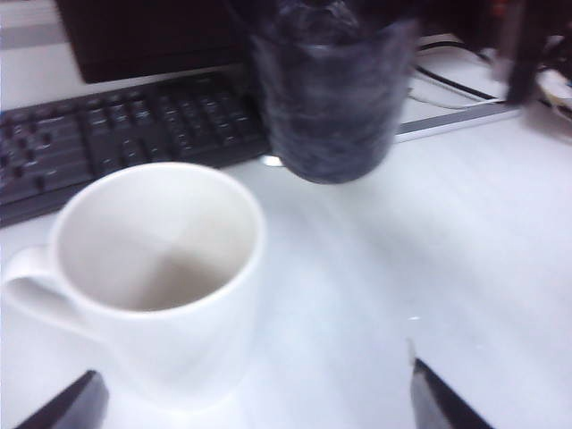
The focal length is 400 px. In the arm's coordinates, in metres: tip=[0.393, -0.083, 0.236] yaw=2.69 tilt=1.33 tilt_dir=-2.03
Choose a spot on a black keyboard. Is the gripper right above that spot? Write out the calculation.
Black keyboard: pixel (117, 134)
Spot straight below the gripper: below the image
Error right in the image: about -0.140 m
Error up in the image: about 0.254 m
Image right, in the arm's axes = (cos(yaw), sin(yaw)) = (cos(2.69), sin(2.69)) = (-0.900, 0.436)
Image up, in the arm's axes = (-sin(yaw), cos(yaw)) = (-0.436, -0.900)
Move = error right * image right + error up * image up = -0.140 * (-0.900, 0.436) + 0.254 * (-0.436, -0.900) = (0.015, -0.290) m
New position = tip + move = (0.393, -0.083) + (0.015, -0.290) = (0.408, -0.373) m
Distance to move = sqrt(0.015^2 + (-0.290)^2) = 0.290 m
Lined up (within 0.02 m)? 0.290 >= 0.02, so no
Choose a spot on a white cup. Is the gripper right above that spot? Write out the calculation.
White cup: pixel (156, 269)
Spot straight below the gripper: below the image
Error right in the image: about -0.064 m
Error up in the image: about 0.102 m
Image right, in the arm's axes = (cos(yaw), sin(yaw)) = (cos(2.69), sin(2.69)) = (-0.900, 0.436)
Image up, in the arm's axes = (-sin(yaw), cos(yaw)) = (-0.436, -0.900)
Move = error right * image right + error up * image up = -0.064 * (-0.900, 0.436) + 0.102 * (-0.436, -0.900) = (0.013, -0.120) m
New position = tip + move = (0.393, -0.083) + (0.013, -0.120) = (0.406, -0.203) m
Distance to move = sqrt(0.013^2 + (-0.120)^2) = 0.121 m
Lined up (within 0.02 m)? 0.121 >= 0.02, so no
